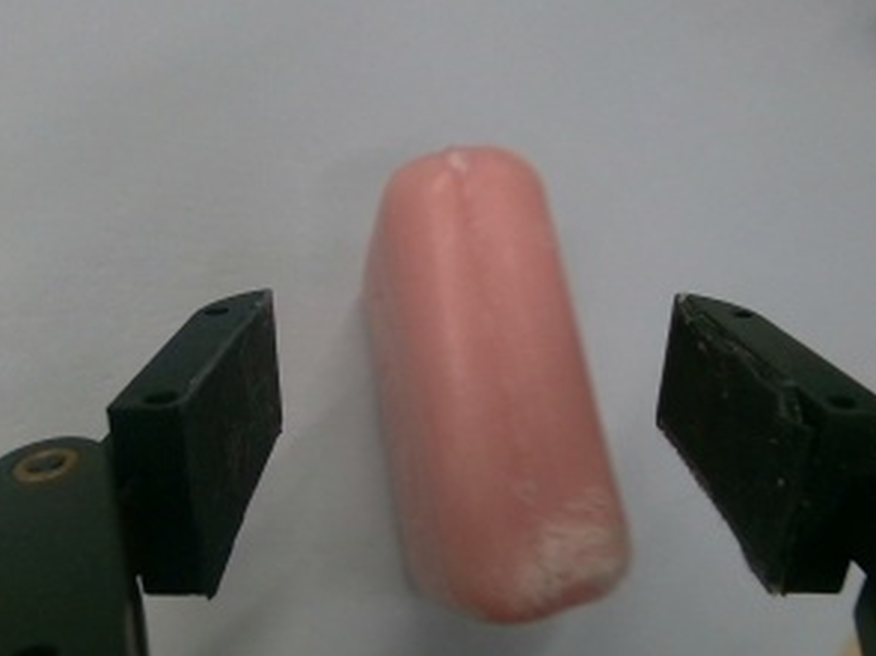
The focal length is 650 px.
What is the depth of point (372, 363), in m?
0.151
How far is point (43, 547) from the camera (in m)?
0.060
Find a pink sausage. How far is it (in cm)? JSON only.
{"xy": [506, 494], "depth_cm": 9.3}
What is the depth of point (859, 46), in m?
0.207
